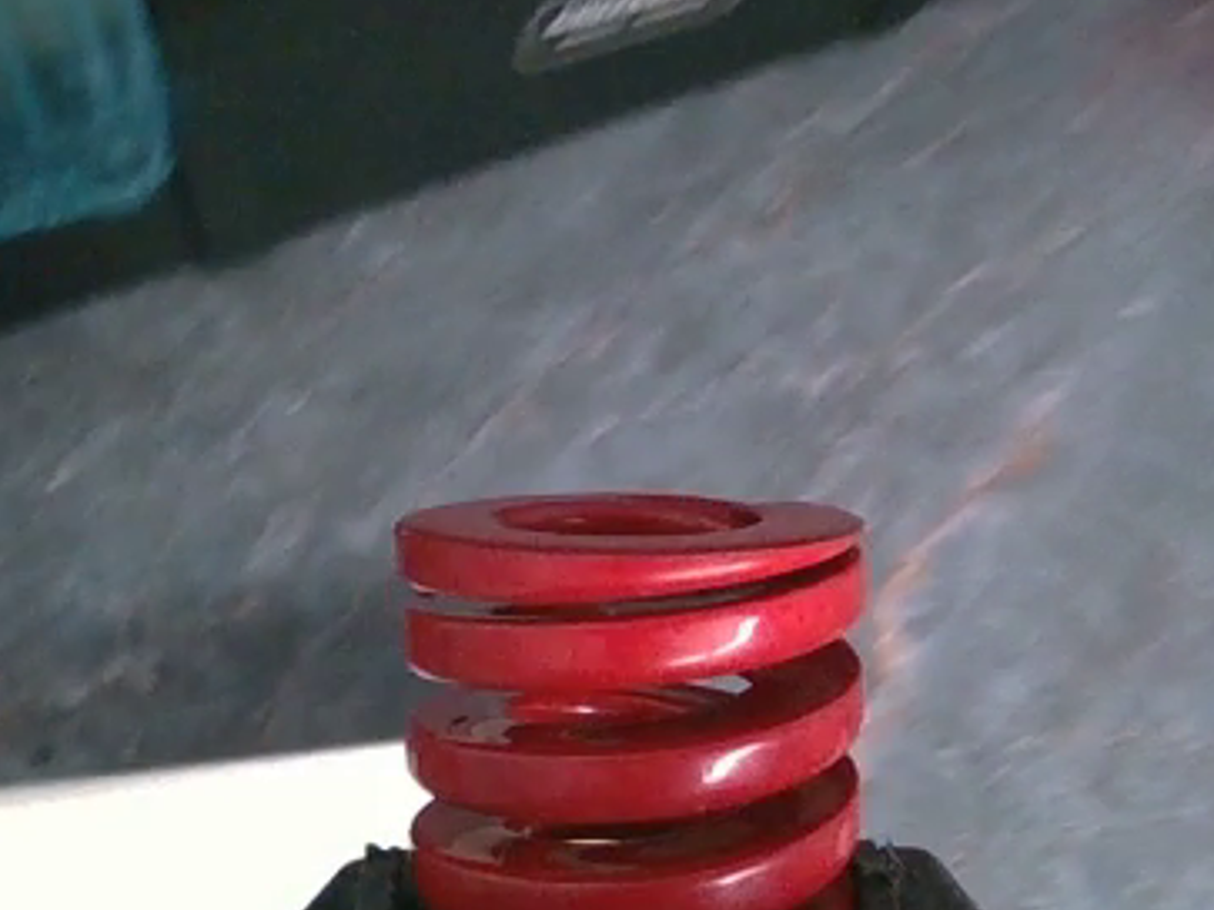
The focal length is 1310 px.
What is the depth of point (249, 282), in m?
0.307
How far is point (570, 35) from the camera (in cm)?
28.5
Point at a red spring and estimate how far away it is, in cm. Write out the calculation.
Position in the image: (637, 828)
Opposite edges: (426, 903), (851, 903)
Apparent span = 851 - 426 = 425 px
Actual span ~ 2.8 cm
Distance = focal length * actual span / apparent span = 1310 * 2.8 / 425 = 8.6 cm
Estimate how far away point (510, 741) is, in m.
0.081
